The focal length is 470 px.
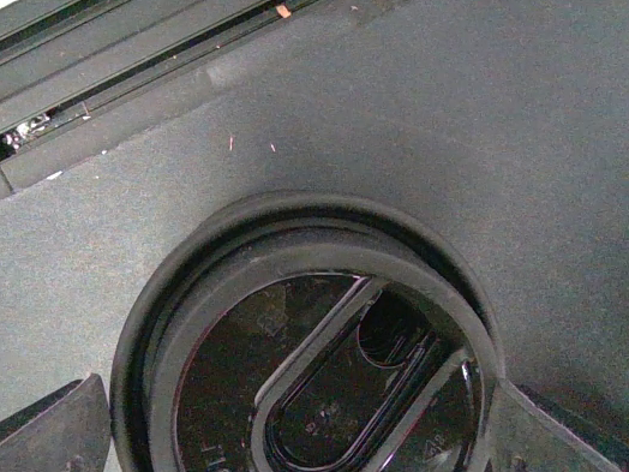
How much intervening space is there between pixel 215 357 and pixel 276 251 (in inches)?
0.99

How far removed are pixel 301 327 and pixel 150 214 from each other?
0.08 m

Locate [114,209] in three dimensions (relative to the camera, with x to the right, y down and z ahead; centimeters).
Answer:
(-6.6, -0.9, 15.4)

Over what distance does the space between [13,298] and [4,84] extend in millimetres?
81

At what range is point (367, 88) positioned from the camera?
0.506 feet

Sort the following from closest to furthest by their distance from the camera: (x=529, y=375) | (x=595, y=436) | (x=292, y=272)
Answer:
(x=595, y=436)
(x=292, y=272)
(x=529, y=375)

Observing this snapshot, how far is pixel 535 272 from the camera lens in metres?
0.17

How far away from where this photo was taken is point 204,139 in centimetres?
15.2

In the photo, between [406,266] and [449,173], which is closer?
[406,266]

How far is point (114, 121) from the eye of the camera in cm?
16.5

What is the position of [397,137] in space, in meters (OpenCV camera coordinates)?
(0.028, -0.033, 0.158)

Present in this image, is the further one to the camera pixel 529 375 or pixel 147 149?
pixel 529 375

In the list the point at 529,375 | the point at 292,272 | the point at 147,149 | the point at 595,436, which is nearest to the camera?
the point at 595,436

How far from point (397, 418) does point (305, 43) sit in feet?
0.41

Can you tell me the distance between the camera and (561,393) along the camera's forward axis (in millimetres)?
179

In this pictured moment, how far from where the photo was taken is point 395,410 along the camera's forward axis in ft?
0.34

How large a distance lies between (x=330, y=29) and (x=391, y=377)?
0.12 metres

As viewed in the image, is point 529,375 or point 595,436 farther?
point 529,375

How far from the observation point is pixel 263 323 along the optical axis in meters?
0.10

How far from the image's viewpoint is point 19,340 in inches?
6.26

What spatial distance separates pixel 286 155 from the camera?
0.15 m

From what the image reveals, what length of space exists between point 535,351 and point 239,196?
12.2cm

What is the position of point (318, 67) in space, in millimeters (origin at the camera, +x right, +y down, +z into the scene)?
(1, -54, 152)
